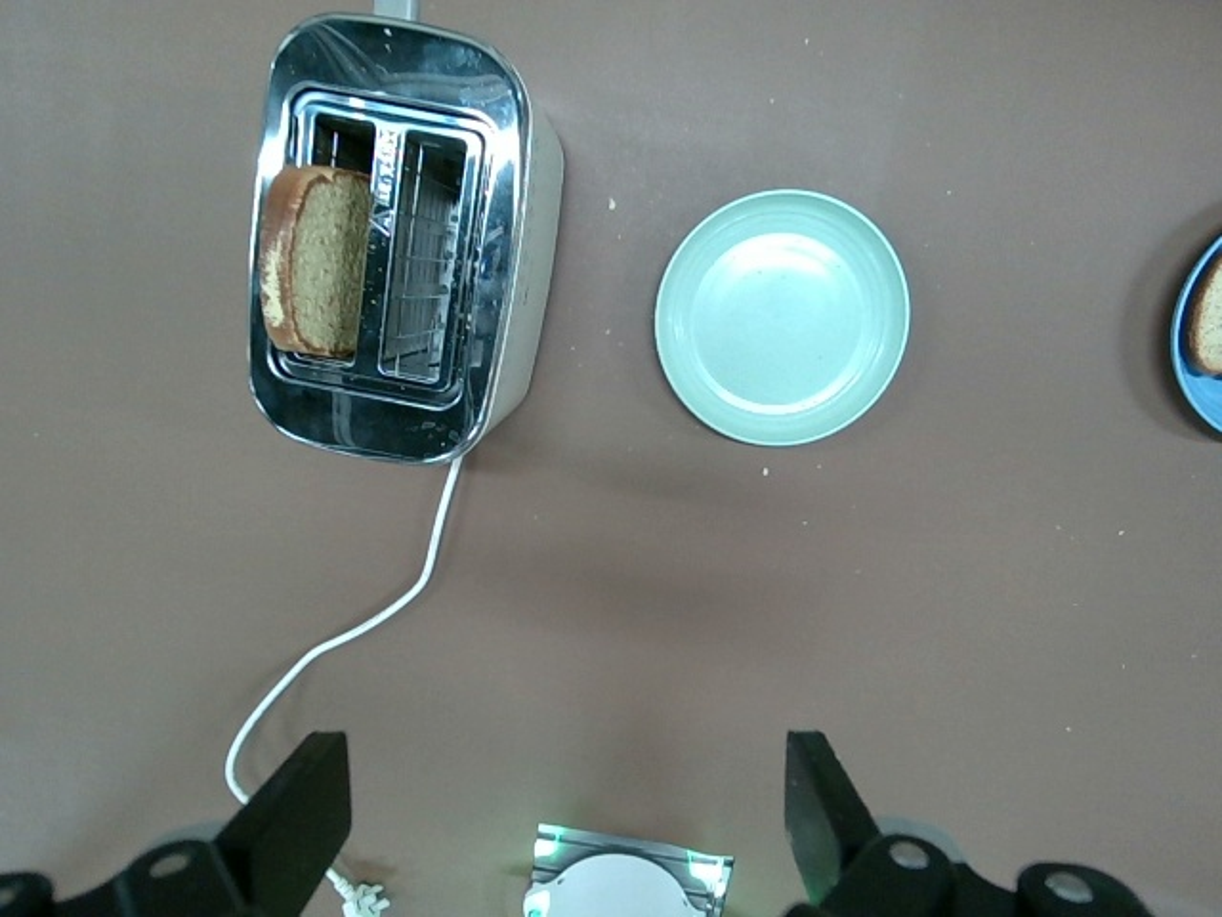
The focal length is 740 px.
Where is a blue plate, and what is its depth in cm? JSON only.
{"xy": [1194, 386], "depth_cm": 59.0}
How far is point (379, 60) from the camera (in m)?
0.400
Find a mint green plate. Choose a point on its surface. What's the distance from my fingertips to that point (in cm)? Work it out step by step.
Where the fingertips would meet: pixel (570, 746), depth ≈ 16.4 cm
Mint green plate: pixel (783, 297), depth ≈ 59.2 cm
Ahead = object depth - fingertip depth = 59.2 - 16.4 = 42.8 cm
Right of the fingertips ≈ 14.4 cm
Down from the fingertips ≈ -19.8 cm
Straight-line distance = sqrt(ahead^2 + right^2 + down^2) = sqrt(42.8^2 + 14.4^2 + (-19.8)^2) = 49.3 cm
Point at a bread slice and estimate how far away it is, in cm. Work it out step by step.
Location: (316, 205)
Edge pixels: (302, 352), (321, 168)
Size in pixels = sqrt((321 - 302)^2 + (352 - 168)^2) = 185 px
Real size ≈ 10.0 cm
Distance = focal length * real size / size in pixels = 740 * 10.0 / 185 = 40.0 cm
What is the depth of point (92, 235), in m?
0.609
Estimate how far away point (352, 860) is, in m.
0.752
